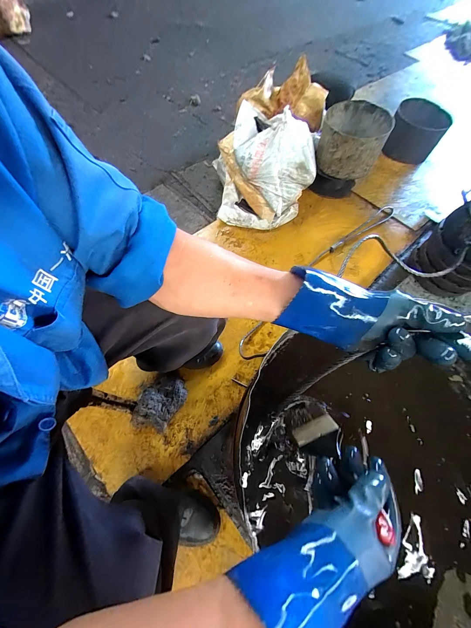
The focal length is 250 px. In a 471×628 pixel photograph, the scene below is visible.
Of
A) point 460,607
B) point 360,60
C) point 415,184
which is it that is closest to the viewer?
point 460,607

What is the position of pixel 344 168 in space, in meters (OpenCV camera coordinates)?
(0.478, -0.638, 1.084)

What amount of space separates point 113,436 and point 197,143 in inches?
57.09

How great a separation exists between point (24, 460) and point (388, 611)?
1.788 ft

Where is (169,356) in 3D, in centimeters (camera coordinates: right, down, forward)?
(-11.4, 7.3, 42.6)

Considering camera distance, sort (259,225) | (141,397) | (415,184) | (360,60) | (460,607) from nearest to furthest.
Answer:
(460,607)
(141,397)
(259,225)
(415,184)
(360,60)

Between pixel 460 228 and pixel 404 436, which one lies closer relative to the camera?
pixel 404 436

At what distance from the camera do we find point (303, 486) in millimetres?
413

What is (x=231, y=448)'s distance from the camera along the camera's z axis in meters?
0.549

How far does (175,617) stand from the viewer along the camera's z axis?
207mm

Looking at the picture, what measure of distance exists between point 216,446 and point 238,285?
599 mm

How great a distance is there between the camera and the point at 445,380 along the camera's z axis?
50.5 cm

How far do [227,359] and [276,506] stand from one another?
50.7 cm

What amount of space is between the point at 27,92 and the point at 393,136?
1.512 metres

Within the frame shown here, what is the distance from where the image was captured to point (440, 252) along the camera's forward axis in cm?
88.6

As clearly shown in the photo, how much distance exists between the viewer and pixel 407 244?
1.080 meters

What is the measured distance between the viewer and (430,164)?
1366 mm

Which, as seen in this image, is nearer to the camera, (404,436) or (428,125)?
(404,436)

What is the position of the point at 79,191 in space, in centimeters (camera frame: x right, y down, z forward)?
(-13.2, -10.4, 20.8)

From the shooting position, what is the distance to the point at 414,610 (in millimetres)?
357

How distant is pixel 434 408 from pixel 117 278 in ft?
1.969

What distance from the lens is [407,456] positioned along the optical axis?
17.56 inches

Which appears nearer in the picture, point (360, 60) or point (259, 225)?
point (259, 225)
